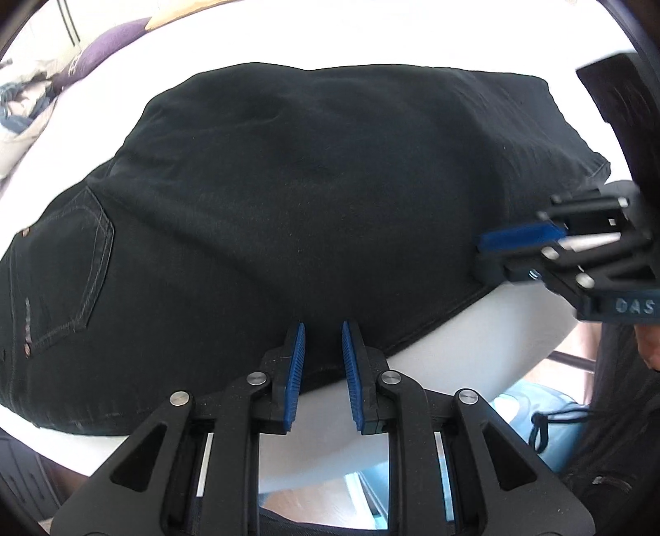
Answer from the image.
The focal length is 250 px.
(1) The surface at 407,452 and the surface at 331,64: which one is nearer to the camera?
Solution: surface at 407,452
(2) Check which of the surface at 453,420 and the surface at 377,82 is farther from the camera.
Solution: surface at 377,82
(3) Are the camera and the surface at 282,102 separated by more than 30 cm?
Solution: Nope
(4) Is the surface at 459,421 out past 10 cm from the camera?
Solution: Nope
(5) Find the distance between the surface at 282,102 and the surface at 459,421. Measure in cm.
Solution: 19.1
(6) Roughly how far is the surface at 453,420 from the surface at 377,82 in the actual scene? Measure in cm.
Solution: 21.9
